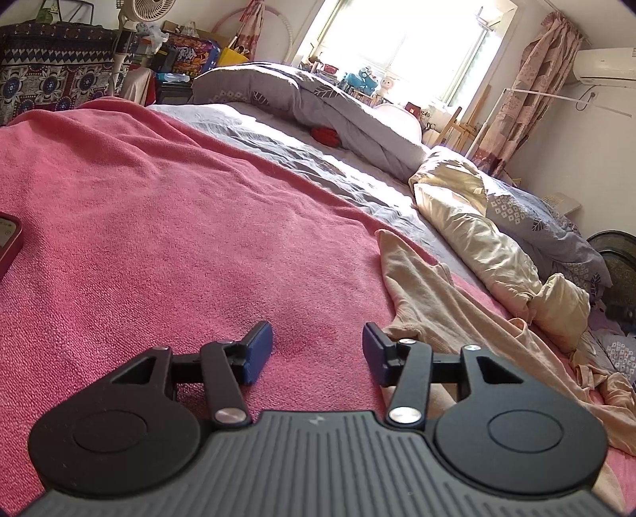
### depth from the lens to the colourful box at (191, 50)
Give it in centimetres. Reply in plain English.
The z-distance from the camera to the colourful box at (191, 50) is 135.1 cm.

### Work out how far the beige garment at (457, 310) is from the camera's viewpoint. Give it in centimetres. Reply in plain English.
In this image, the depth of the beige garment at (457, 310) is roughly 26.1 cm.

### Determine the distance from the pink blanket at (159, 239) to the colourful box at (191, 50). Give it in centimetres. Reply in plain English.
Taking depth into account, the pink blanket at (159, 239) and the colourful box at (191, 50) are 184.9 cm apart.

